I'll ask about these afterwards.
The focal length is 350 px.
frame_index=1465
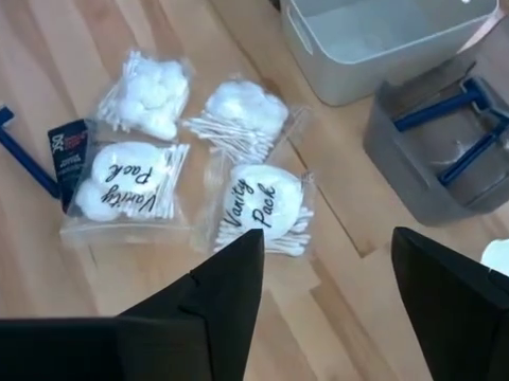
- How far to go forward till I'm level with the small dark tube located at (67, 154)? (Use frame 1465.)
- 216mm
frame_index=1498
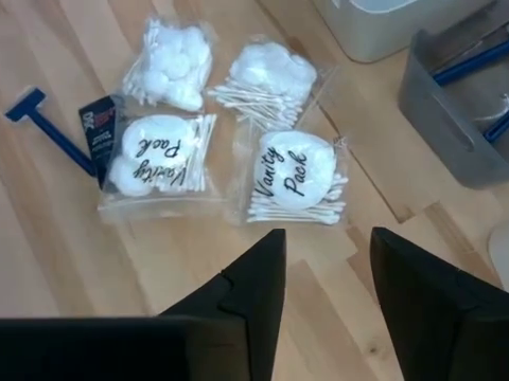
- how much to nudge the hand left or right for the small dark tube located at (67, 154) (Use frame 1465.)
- 232mm to the left
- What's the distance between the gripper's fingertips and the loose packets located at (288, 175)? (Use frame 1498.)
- 189mm
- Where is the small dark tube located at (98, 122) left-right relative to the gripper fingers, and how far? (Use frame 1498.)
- 208mm to the left
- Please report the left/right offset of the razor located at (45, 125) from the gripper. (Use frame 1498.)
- 258mm to the left
